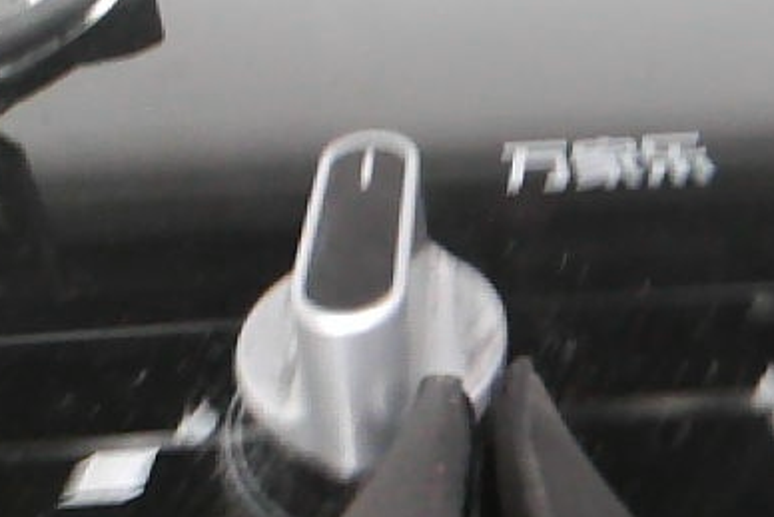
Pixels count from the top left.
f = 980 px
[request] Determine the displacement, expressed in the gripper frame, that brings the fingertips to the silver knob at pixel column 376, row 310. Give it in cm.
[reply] left 1.3, up 0.8, forward 1.8
